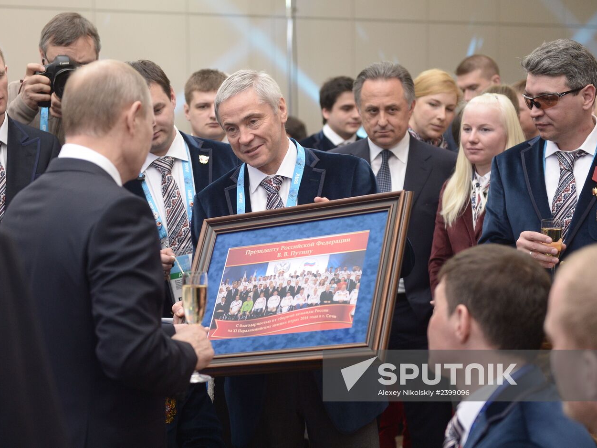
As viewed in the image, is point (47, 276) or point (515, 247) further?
point (515, 247)

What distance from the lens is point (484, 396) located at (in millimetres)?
1766

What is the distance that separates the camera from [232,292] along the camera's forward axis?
266 centimetres

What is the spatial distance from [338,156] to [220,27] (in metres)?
5.41

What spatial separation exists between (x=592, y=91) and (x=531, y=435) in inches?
72.6

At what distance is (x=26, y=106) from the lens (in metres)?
4.03

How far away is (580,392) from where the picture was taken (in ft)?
4.47

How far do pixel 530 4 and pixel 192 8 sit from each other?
3807 millimetres

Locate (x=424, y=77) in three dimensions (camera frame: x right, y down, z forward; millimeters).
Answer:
(865, -1008, 5258)

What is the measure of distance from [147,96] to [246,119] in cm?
94

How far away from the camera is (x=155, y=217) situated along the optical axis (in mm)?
3321

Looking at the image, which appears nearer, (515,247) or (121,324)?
(121,324)

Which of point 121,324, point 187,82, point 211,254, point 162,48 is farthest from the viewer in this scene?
point 162,48

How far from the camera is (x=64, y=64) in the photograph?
383cm

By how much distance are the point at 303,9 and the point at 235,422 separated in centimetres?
623

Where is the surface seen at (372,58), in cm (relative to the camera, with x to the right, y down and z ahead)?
(82, -183, 845)

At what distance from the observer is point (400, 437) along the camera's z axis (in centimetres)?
529

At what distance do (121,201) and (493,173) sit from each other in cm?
184

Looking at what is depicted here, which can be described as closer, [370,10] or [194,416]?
[194,416]

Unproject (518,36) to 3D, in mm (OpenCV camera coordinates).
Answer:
(2486, -2116, 8648)

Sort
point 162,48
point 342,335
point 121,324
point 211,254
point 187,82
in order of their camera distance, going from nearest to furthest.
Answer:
point 121,324 → point 342,335 → point 211,254 → point 187,82 → point 162,48

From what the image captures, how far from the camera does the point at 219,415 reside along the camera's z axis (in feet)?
12.0

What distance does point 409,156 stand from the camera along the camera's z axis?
158 inches
